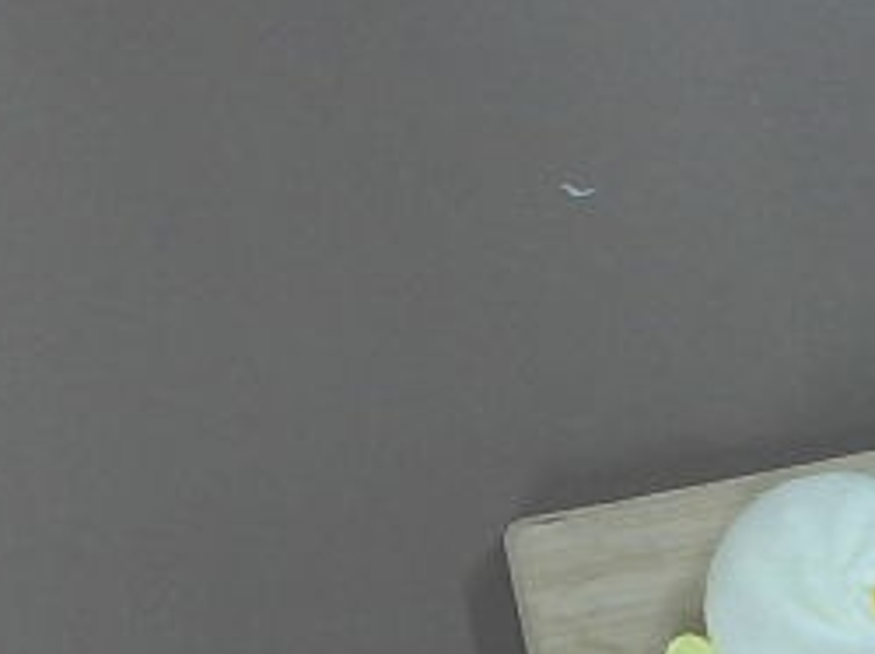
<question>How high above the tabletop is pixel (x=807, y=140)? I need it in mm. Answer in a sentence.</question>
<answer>It's 0 mm up.</answer>
